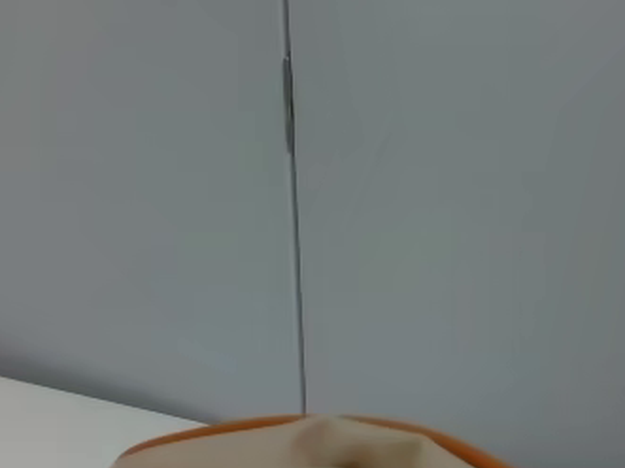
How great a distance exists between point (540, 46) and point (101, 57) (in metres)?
0.323

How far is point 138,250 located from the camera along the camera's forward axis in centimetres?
73.0

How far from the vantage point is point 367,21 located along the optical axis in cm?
56.9

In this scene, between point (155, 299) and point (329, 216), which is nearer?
point (329, 216)

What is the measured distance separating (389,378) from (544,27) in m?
0.204

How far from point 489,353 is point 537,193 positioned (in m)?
0.086

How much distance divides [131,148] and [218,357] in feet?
0.460

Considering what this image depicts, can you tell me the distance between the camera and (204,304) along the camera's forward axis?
693 millimetres

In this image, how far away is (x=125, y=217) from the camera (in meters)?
0.734

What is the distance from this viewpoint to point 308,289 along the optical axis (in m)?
0.630

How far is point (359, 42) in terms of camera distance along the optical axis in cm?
57.6

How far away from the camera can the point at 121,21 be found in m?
0.705

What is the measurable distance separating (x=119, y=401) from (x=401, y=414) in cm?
24.3

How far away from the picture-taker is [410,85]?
55.6 centimetres

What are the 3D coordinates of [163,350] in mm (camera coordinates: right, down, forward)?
(-92, 72, 729)

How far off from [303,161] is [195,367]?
164 millimetres

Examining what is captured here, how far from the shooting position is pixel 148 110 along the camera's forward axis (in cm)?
70.1

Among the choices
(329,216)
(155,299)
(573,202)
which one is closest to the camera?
(573,202)

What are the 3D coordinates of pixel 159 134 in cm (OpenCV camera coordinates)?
(-9.1, -5.9, 69.6)

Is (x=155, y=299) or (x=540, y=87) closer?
(x=540, y=87)

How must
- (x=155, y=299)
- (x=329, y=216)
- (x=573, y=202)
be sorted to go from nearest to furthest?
(x=573, y=202)
(x=329, y=216)
(x=155, y=299)

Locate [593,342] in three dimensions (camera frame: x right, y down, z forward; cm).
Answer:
(12.6, 4.9, 50.6)
